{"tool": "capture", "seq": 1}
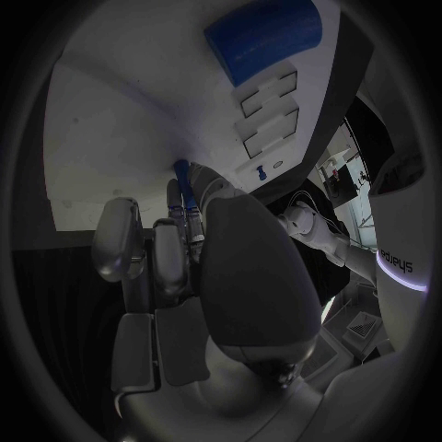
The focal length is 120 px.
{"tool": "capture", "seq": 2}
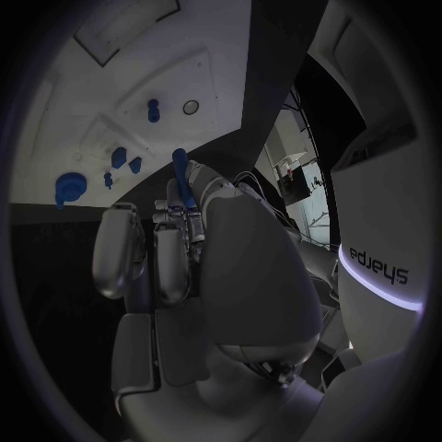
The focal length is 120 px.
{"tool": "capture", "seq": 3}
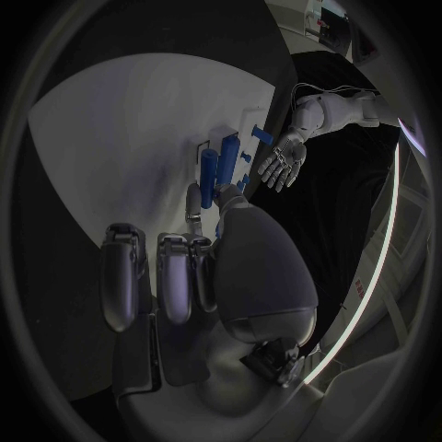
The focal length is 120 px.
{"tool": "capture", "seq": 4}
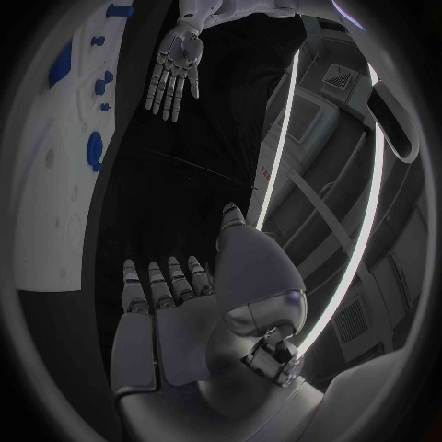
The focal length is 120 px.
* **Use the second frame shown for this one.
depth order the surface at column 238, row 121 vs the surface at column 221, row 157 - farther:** surface at column 221, row 157
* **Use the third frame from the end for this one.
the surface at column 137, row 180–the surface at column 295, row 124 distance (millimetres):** 1869
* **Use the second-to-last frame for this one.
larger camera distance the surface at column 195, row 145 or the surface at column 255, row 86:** surface at column 255, row 86
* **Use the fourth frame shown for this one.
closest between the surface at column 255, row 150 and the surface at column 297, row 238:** surface at column 255, row 150
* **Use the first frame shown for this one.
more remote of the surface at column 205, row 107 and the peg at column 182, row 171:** peg at column 182, row 171
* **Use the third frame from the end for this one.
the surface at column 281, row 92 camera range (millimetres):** 158
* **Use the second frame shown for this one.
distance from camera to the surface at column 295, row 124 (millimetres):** 1287
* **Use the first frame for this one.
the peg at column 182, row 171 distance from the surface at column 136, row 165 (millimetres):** 43
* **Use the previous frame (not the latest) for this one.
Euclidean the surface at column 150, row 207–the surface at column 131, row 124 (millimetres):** 69
